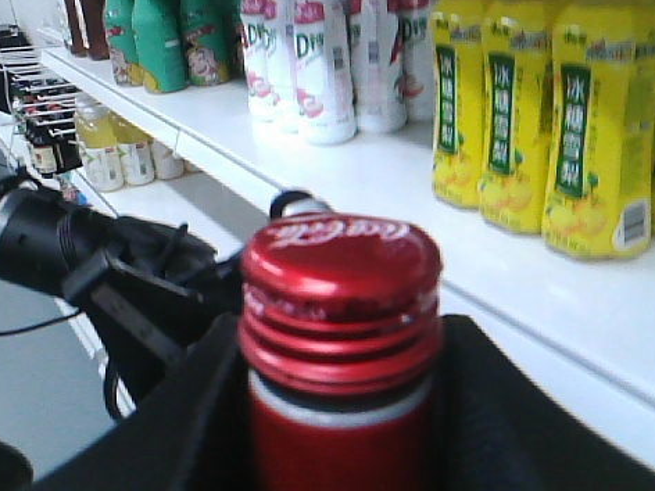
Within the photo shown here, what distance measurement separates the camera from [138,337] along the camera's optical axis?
28.3 cm

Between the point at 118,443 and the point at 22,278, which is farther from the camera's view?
the point at 22,278

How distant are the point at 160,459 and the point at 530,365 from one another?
0.354m

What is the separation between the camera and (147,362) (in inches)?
11.32

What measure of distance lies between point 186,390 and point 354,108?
2.271ft

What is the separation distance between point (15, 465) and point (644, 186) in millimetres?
509

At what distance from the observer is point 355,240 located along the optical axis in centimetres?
9.8

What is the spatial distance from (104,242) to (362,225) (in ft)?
0.994

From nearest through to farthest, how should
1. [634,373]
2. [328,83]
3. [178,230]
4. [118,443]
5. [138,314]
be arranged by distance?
[118,443]
[138,314]
[634,373]
[178,230]
[328,83]

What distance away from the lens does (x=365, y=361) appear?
0.292 feet

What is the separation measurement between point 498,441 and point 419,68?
28.19 inches

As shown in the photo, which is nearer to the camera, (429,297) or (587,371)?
(429,297)

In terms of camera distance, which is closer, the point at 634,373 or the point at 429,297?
the point at 429,297

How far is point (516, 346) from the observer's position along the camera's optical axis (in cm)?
40.7

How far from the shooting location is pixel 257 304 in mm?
93

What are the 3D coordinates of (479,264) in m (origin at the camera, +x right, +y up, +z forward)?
(0.105, -0.013, 0.474)

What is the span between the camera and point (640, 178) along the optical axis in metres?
0.437

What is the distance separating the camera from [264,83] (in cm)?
80.4

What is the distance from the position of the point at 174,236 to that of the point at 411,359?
30.8cm

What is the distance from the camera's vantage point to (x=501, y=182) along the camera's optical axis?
19.67 inches

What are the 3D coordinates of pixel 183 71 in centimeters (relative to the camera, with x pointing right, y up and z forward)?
(-23.5, 28.6, 111.1)

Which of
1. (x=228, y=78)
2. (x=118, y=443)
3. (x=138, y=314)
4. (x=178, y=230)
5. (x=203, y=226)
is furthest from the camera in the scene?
(x=203, y=226)

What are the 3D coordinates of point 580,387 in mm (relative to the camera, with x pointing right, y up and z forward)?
(135, -76, 371)
